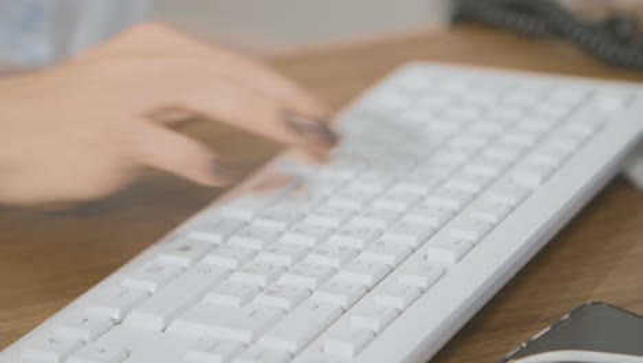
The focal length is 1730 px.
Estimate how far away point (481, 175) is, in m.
0.65
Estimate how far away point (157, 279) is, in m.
0.58
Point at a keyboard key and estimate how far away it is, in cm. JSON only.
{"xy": [226, 322], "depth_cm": 55.0}
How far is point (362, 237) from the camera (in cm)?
60.4
